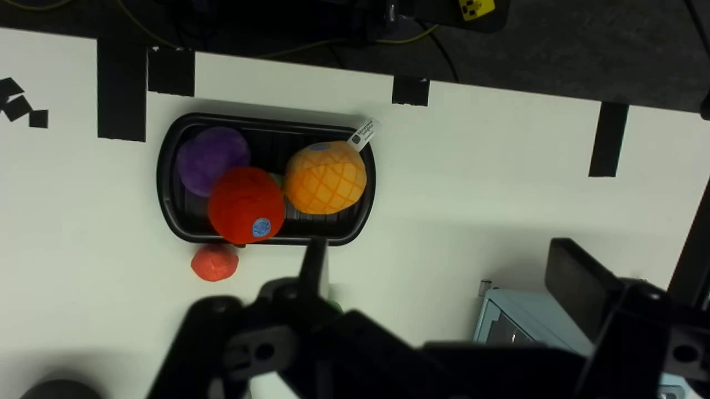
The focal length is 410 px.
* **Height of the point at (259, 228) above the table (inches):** 4.1
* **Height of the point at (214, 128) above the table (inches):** 0.9
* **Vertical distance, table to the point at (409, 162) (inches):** 0.0
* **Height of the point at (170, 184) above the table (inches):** 0.8
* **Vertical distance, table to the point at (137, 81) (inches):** 0.0
